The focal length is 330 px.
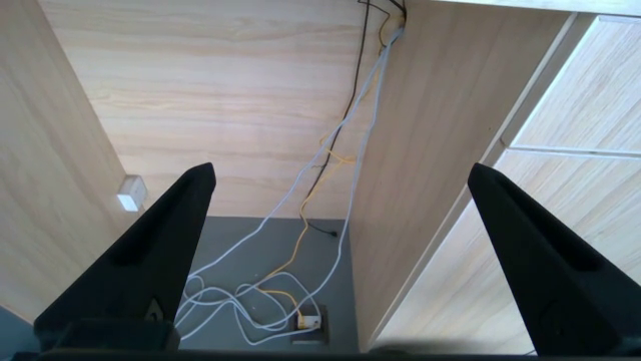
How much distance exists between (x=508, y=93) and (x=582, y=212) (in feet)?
0.633

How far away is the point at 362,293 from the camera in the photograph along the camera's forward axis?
939 millimetres

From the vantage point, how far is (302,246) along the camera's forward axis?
1.110 metres

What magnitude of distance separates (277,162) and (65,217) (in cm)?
51.9

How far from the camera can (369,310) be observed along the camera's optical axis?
85.3 cm

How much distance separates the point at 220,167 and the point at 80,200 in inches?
13.83

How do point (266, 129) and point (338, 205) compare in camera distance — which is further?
point (338, 205)

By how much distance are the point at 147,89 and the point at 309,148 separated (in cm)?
42.5

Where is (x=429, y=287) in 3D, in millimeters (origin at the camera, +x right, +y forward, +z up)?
(179, 565, -151)

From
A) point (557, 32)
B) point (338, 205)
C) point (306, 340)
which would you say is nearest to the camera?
point (557, 32)

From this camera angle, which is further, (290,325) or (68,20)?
(290,325)

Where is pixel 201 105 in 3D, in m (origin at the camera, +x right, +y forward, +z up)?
(-0.293, 0.851, 0.221)

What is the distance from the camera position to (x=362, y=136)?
0.912 m

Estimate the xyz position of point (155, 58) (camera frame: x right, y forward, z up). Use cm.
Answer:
(-36.6, 76.3, 30.5)

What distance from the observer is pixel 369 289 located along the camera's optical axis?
33.86 inches

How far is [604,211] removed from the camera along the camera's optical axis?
1.331ft

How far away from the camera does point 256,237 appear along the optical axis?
112.2cm

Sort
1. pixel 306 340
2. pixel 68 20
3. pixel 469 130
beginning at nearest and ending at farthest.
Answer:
pixel 469 130 → pixel 68 20 → pixel 306 340

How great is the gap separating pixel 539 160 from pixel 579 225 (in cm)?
15.3

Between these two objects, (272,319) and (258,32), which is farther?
(272,319)

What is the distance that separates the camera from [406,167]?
0.620 metres

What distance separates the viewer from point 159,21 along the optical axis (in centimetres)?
70.6

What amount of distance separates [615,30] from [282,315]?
0.930m
